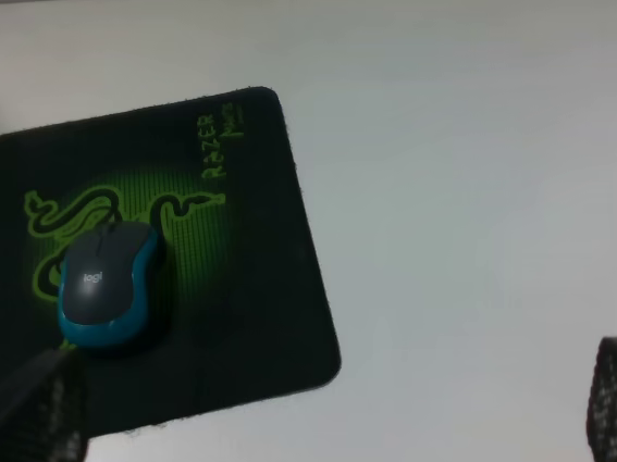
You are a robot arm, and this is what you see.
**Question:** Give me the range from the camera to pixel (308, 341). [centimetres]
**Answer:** 39.8 centimetres

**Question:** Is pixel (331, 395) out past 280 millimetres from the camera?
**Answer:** yep

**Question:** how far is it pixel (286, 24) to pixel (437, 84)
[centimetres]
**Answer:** 15.8 centimetres

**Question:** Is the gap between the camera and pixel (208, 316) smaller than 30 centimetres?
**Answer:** nope

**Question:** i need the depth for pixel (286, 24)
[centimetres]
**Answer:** 59.5 centimetres

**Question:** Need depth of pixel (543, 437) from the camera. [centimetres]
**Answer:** 35.0 centimetres

